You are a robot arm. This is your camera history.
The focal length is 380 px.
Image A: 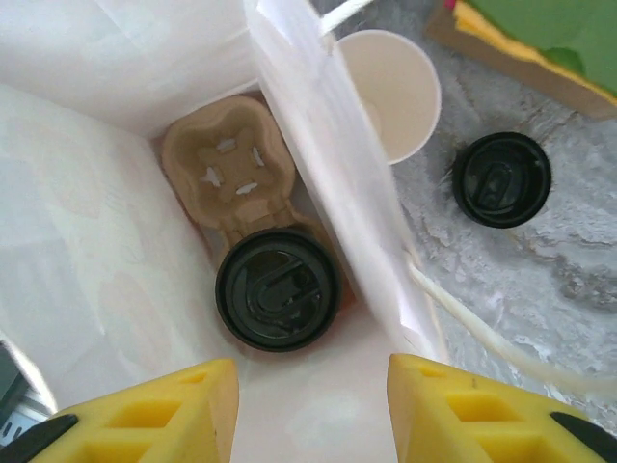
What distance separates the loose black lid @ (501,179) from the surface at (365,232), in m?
The actual distance between the loose black lid @ (501,179) and the surface at (365,232) is close to 0.254 meters.
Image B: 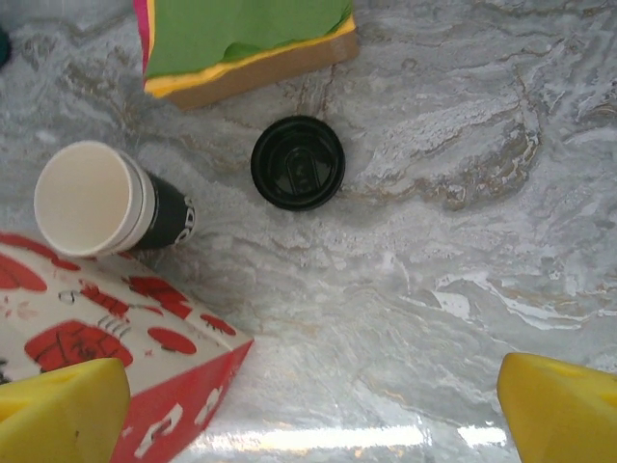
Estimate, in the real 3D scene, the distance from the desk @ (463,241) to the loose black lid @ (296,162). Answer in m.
The desk @ (463,241) and the loose black lid @ (296,162) are 0.173 meters apart.
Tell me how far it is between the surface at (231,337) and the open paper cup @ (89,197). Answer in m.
The distance of the surface at (231,337) from the open paper cup @ (89,197) is about 0.170 meters.
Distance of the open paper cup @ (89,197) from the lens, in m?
The z-distance from the camera to the open paper cup @ (89,197) is 0.297 meters.
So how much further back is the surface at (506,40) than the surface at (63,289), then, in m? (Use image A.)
From the viewpoint, the surface at (506,40) is farther than the surface at (63,289) by approximately 0.150 meters.
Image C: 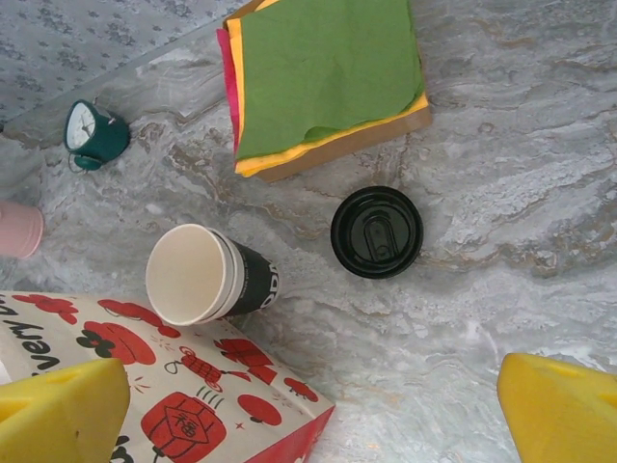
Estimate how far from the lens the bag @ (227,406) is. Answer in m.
The distance between the lens and the bag @ (227,406) is 0.269 meters.
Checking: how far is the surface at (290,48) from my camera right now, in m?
The estimated depth of the surface at (290,48) from the camera is 0.418 meters.
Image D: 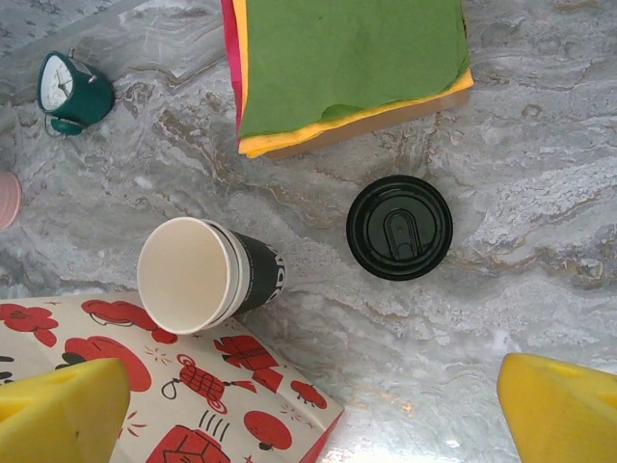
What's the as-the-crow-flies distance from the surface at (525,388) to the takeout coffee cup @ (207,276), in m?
The 3D distance between the surface at (525,388) and the takeout coffee cup @ (207,276) comes to 0.238 meters.
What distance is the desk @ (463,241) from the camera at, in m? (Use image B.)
The camera sees the desk @ (463,241) at a depth of 0.343 meters.
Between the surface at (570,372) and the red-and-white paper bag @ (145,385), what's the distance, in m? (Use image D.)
The actual distance between the surface at (570,372) and the red-and-white paper bag @ (145,385) is close to 0.229 meters.
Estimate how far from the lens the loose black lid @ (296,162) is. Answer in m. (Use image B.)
Measured from the camera, the loose black lid @ (296,162) is 0.369 meters away.
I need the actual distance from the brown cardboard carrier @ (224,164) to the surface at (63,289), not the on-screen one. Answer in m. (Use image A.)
The surface at (63,289) lies at a distance from the brown cardboard carrier @ (224,164) of about 0.230 meters.
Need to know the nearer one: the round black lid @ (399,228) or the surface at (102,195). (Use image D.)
Of the round black lid @ (399,228) and the surface at (102,195), the camera is closer to the round black lid @ (399,228).
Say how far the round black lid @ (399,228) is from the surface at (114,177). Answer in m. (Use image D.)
The surface at (114,177) lies at a distance from the round black lid @ (399,228) of about 0.388 meters.
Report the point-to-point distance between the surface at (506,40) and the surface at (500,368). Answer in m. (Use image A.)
The real-world distance between the surface at (506,40) and the surface at (500,368) is approximately 0.321 meters.
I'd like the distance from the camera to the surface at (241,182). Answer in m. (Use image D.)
The surface at (241,182) appears at a camera distance of 0.424 meters.
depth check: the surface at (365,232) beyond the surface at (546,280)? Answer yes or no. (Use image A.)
No.
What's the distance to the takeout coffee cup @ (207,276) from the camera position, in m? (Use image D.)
Looking through the camera, the takeout coffee cup @ (207,276) is about 0.286 meters away.
